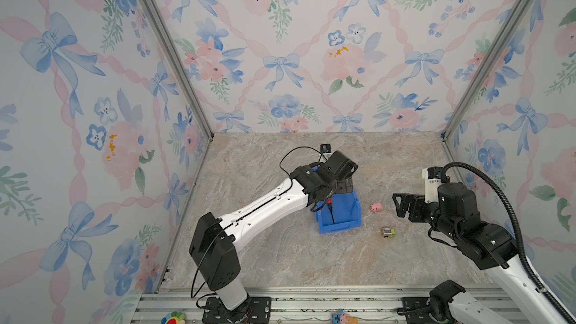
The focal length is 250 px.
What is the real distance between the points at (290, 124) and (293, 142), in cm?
9.5
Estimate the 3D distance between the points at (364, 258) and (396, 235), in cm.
14.5
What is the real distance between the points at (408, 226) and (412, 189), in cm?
17.1
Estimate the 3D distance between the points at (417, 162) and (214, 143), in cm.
95.8
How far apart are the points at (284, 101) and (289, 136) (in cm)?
18.1
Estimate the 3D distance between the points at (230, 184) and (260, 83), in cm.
44.4
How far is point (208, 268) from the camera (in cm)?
43.8
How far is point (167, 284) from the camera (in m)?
0.810
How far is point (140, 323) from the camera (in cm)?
73.9
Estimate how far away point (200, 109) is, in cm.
112.5
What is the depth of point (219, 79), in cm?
103.1
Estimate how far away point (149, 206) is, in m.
0.815
